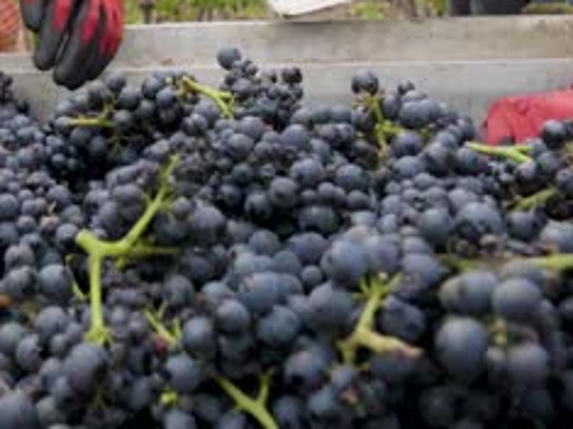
Which is closer to the camera if you compare the red work glove at (74, 8) and the green grape stem at (120, 252)? the green grape stem
The green grape stem at (120, 252) is how far from the red work glove at (74, 8)? 18.2 in
What is the depth value of the spot at (518, 115)? 39.6 in
The spot at (459, 252) is how far from the camera? 29.6 in
